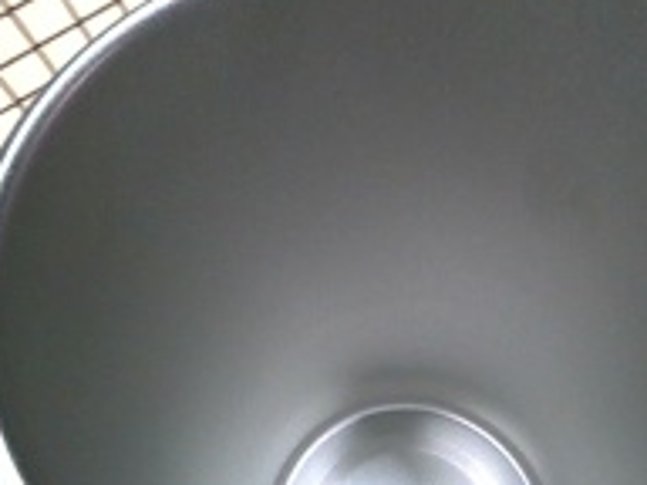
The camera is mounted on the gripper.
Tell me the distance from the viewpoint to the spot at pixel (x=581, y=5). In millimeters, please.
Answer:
81
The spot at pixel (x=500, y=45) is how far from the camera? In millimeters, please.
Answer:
89
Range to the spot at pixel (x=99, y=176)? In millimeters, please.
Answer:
76
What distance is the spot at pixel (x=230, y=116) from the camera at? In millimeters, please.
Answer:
89
